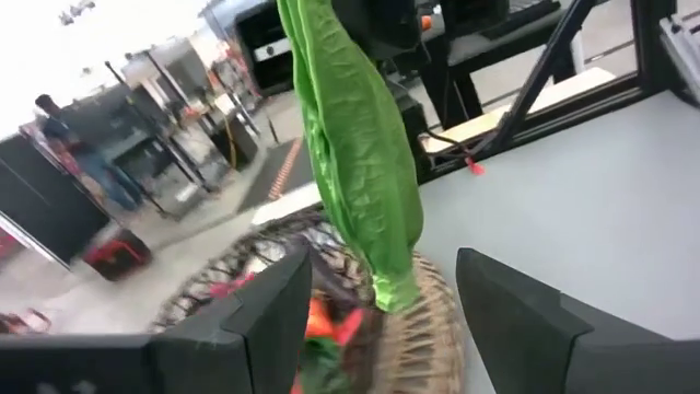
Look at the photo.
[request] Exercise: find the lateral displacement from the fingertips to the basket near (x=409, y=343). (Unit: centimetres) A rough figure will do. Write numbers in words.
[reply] Right by five centimetres
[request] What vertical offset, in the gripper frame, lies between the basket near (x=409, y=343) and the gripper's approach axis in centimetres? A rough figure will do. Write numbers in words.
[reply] Down by twenty-one centimetres
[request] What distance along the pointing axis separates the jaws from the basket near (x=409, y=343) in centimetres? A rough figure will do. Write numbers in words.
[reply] Twenty centimetres
